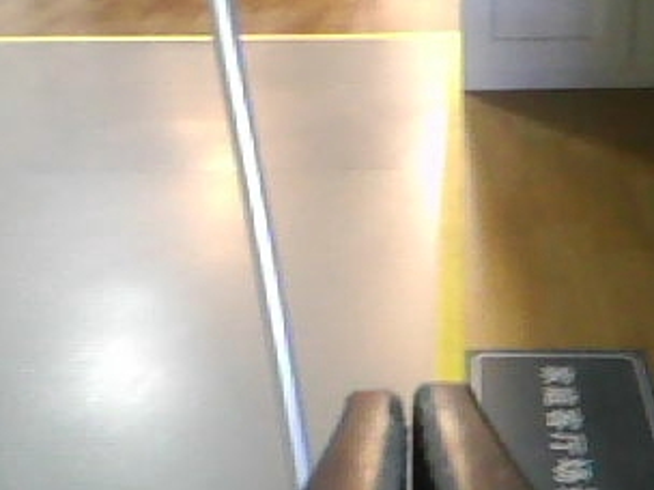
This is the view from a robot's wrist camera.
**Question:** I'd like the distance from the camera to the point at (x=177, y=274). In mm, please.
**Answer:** Looks like 2096 mm.

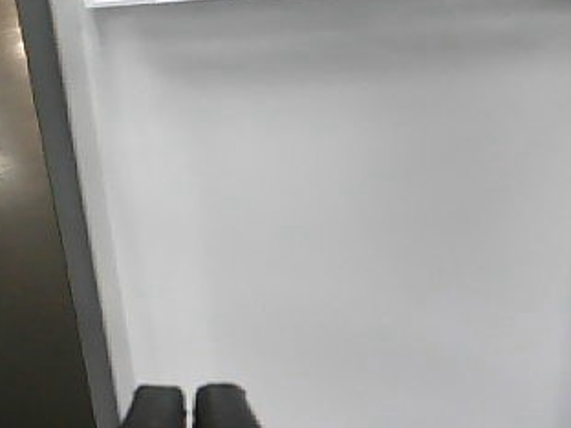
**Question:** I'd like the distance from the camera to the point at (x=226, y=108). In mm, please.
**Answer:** Looks like 421 mm.

